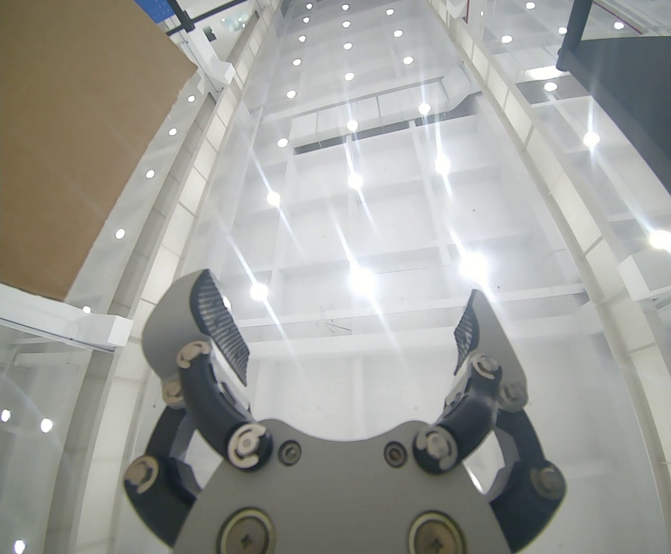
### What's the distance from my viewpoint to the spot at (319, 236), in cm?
736.0 centimeters

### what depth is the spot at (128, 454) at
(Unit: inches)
221.4 inches

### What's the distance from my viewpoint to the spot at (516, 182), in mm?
6257 millimeters

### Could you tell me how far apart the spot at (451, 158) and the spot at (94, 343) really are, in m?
10.347 meters

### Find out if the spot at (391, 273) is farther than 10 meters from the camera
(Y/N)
N

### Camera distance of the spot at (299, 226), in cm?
759.6 centimeters

